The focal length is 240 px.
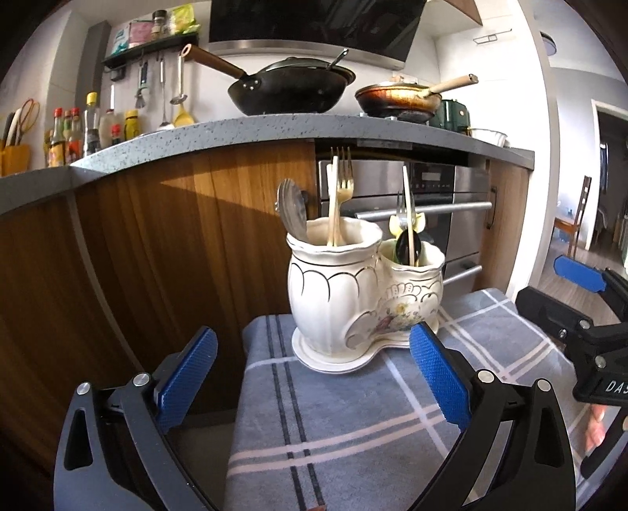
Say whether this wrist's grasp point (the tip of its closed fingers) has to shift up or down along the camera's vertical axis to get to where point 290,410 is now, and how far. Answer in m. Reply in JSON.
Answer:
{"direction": "down", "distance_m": 0.115}

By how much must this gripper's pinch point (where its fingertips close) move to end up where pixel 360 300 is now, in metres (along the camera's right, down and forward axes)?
(0.039, -0.001, 0.066)

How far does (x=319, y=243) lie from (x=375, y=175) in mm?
295

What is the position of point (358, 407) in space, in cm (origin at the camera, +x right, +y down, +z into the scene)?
(4.4, 14.6, 20.5)

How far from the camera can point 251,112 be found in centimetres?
57.4

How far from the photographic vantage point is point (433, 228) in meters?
0.579

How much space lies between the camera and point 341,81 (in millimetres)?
532

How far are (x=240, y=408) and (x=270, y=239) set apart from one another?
29.7 centimetres

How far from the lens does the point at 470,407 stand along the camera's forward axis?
0.183ft

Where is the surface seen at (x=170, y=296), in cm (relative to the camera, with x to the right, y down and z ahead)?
(-27.4, 7.1, 40.2)

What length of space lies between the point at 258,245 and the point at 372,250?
0.930ft

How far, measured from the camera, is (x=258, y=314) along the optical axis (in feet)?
1.598

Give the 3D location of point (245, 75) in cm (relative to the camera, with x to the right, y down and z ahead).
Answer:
(-16.3, -43.4, 43.2)

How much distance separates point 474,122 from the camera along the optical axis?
2.972 feet

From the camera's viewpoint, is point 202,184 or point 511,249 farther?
point 511,249

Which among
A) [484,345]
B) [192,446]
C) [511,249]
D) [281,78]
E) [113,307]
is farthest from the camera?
[511,249]

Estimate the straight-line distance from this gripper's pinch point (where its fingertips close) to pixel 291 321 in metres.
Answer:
0.214

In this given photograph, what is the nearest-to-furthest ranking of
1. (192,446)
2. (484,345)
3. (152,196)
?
1. (484,345)
2. (152,196)
3. (192,446)

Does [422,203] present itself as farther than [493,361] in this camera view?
Yes

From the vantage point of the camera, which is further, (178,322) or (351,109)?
(351,109)

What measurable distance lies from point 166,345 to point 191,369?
1.539 feet

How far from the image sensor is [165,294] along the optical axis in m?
0.396

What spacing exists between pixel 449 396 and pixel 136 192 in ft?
1.497

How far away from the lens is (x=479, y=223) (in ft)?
2.135

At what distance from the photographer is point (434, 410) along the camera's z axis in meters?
0.186

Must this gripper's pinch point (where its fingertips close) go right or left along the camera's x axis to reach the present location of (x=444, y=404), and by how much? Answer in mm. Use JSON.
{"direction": "right", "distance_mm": 49}

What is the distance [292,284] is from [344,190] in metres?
0.112
